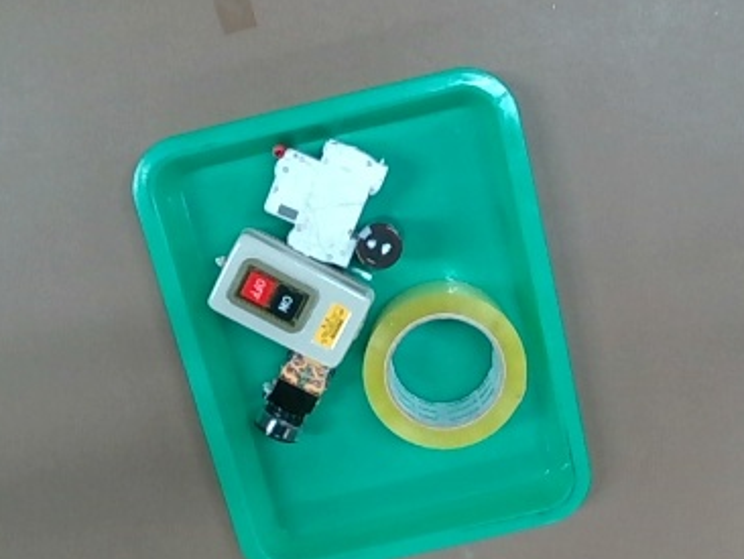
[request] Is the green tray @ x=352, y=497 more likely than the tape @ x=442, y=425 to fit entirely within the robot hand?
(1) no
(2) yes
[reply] 1
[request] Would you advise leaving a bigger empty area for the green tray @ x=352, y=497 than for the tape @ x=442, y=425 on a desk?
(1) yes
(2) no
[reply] 1
